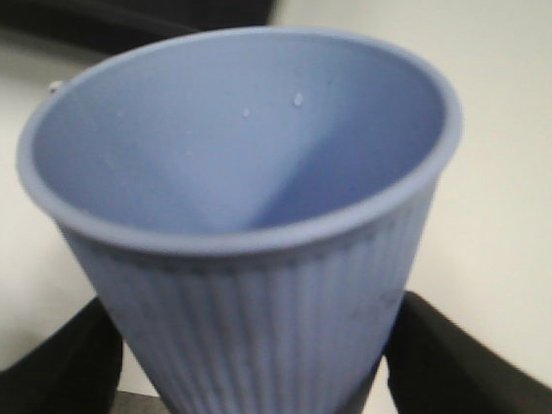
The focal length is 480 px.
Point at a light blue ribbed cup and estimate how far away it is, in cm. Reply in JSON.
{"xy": [234, 180], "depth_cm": 13.6}
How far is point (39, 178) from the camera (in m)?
0.07
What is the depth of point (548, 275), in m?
0.40
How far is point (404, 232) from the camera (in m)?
0.07
